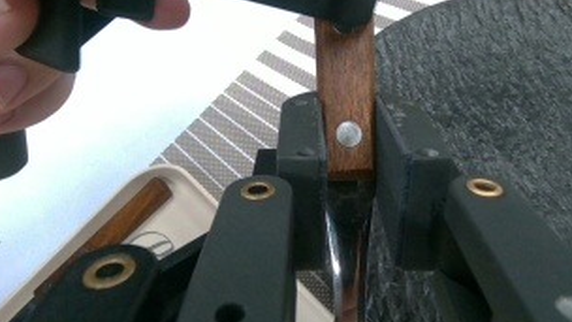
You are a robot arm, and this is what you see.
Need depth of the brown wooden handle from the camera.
Around 86 mm.

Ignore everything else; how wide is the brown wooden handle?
11 mm

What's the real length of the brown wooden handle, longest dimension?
Approximately 30 mm.

